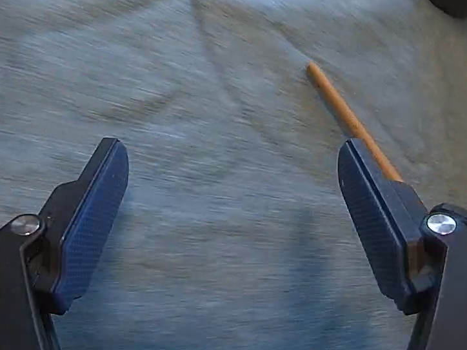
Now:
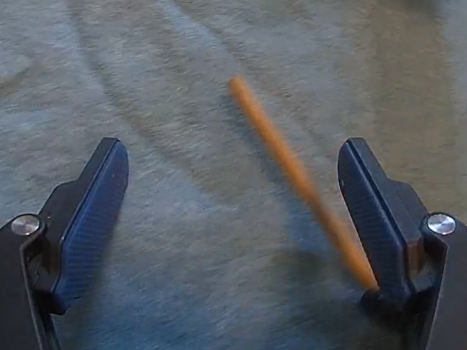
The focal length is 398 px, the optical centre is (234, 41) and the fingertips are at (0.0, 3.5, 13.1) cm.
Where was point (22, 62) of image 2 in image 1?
[169, 85]
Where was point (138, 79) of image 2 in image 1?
[263, 98]
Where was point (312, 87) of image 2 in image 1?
[393, 103]
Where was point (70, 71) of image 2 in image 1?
[210, 93]
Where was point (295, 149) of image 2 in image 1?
[383, 151]
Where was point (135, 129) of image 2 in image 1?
[265, 137]
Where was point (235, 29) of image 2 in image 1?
[332, 57]
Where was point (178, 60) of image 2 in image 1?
[291, 83]
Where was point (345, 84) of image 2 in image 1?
[418, 100]
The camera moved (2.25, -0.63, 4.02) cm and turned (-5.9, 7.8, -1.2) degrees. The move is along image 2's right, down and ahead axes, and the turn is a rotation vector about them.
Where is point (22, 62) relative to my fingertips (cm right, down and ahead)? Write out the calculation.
Match in image 1: (169, 85)
Lens distortion: too large to triangulate
Estimated depth ≈ 12.4 cm
Right of the camera ≈ -7.4 cm
Down from the camera ≈ 0.7 cm
From the fingertips = (right, down, depth) - fingertips = (-7.4, 0.7, 12.4) - (0.0, 3.5, 13.1) = (-7.4, -2.8, -0.7) cm
Between the fingers? no
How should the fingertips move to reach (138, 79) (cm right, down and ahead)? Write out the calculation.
Match in image 1: (263, 98)
Lens distortion: small
Without the rotation = (263, 98) rotated by (5.9, -7.8, 1.2) degrees = (208, 57)
Shift in x = 208 - 138 = 70 px
Pixels from centre = 208 - 234 = -26 px
Depth = (focal length · move right - pixels from centre · move ahead) / shift = (398 · 2.25 - (-26) · 4.02) / 70 = (895.5 - (-104.52)) / 70 = 1000.02 / 70 = 14.3 cm
Right of the camera = (x - centre x) · depth / focal length = (138 - 234) · 14.3 / 398 = -3.4 cm
Down from the camera = (y - centre y) · depth / focal length = (79 - 41) · 14.3 / 398 = 1.4 cm
From the fingertips = (right, down, depth) - fingertips = (-3.4, 1.4, 14.3) - (0.0, 3.5, 13.1) = (-3.4, -2.1, 1.2) cm
Between the fingers? no
